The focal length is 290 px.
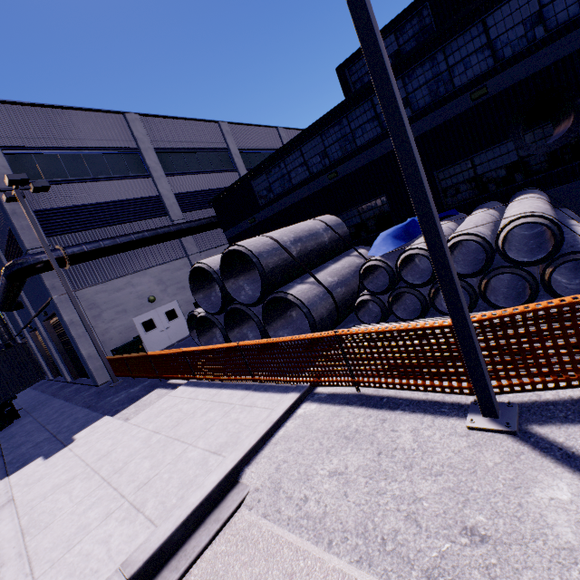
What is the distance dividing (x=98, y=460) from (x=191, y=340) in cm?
1125

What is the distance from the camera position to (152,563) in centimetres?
357

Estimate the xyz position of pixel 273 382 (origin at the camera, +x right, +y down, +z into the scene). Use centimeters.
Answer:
(-40, 222, 694)

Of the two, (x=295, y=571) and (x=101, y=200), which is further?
(x=101, y=200)

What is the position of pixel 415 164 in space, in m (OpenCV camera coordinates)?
(1.38, -1.38, 3.19)

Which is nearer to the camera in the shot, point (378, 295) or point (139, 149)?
point (378, 295)

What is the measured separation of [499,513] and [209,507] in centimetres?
362

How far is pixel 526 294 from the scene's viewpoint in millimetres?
6266

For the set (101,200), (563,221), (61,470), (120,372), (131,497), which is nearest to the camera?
(131,497)

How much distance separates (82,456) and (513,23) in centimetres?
1707

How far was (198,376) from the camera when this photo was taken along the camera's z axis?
32.1 feet

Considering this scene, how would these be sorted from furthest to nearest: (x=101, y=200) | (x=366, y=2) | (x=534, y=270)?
(x=101, y=200), (x=534, y=270), (x=366, y=2)

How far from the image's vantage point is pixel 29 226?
14.4m

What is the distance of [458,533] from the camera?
2678 millimetres

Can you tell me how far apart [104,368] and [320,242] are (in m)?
13.4

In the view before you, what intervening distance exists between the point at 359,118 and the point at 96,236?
15.2 m

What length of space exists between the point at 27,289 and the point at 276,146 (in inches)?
961

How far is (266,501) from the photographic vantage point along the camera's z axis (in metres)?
3.96

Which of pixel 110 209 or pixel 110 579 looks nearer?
pixel 110 579

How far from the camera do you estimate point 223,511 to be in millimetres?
4059

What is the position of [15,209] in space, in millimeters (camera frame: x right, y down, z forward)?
(-13338, -3902, 14109)

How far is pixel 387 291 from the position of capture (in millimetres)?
7922

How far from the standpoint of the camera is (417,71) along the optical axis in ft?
34.5
